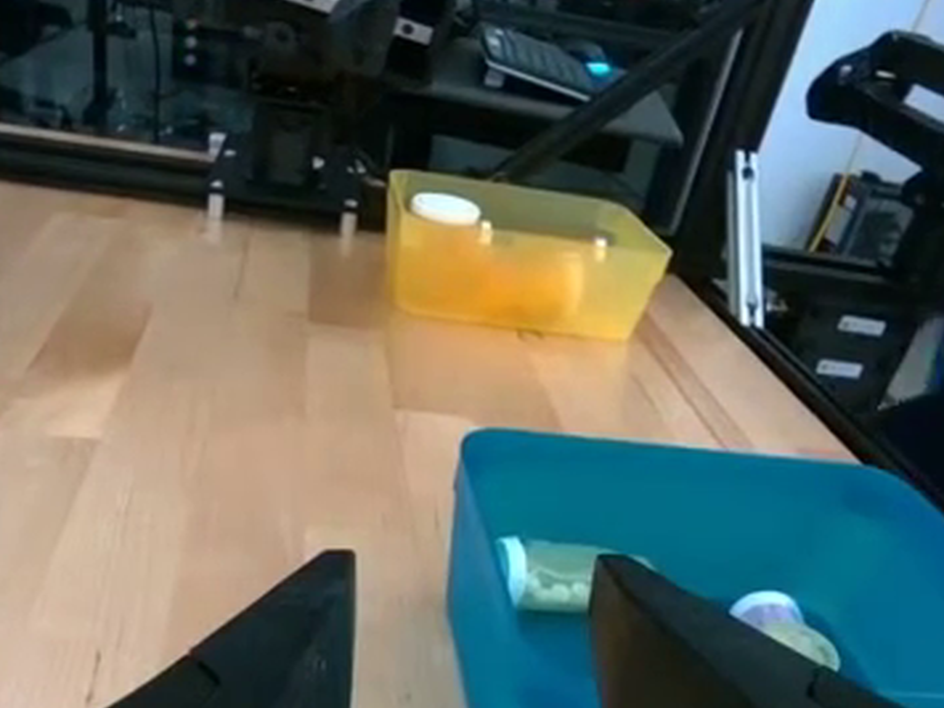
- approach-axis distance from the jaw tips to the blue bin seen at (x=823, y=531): 0.23 meters
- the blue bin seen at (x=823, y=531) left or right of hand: right
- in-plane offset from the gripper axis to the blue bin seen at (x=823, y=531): right: 0.17 meters, then down: 0.10 meters
